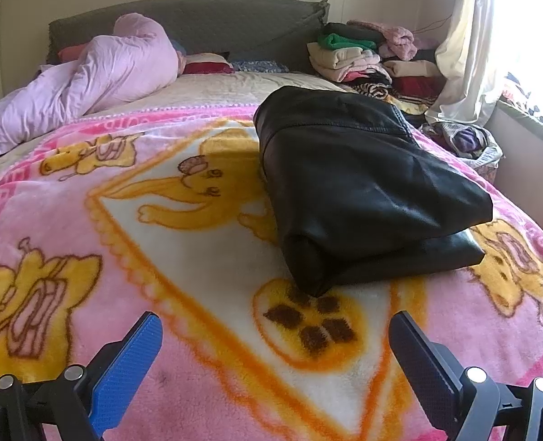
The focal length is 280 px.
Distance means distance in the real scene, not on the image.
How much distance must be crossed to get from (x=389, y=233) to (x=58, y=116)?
36.52 inches

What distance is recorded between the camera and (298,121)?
0.307 m

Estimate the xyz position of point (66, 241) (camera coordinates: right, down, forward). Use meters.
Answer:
(-0.224, 0.019, 0.245)

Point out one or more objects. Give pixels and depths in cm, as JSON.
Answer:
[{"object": "pink blanket", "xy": [192, 404], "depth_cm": 13.8}]

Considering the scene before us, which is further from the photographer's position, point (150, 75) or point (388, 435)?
point (150, 75)

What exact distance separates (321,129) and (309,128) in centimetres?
1.4

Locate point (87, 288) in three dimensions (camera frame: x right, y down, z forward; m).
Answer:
(-0.161, 0.057, 0.201)

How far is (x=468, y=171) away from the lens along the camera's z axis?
0.526 m

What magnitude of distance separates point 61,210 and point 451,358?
40.1 centimetres

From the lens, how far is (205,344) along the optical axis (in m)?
0.174

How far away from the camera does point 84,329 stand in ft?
0.553

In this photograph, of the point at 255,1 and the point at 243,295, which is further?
the point at 255,1

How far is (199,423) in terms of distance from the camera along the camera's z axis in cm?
12.9

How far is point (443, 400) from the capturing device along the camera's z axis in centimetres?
5.9

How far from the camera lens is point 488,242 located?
0.300 meters

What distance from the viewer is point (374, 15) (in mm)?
1861

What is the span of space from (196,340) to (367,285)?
0.152 meters

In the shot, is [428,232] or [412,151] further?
[412,151]
